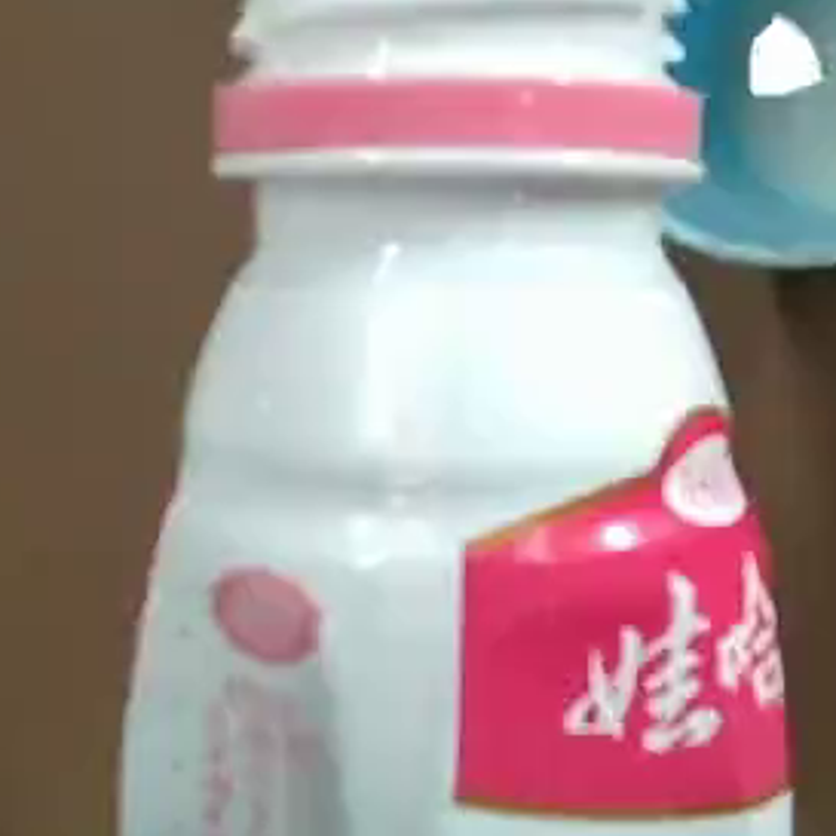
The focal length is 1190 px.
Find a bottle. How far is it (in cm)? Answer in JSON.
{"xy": [457, 617], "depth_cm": 8.3}
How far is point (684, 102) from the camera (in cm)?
9.4
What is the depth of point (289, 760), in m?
0.087
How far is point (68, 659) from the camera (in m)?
0.309
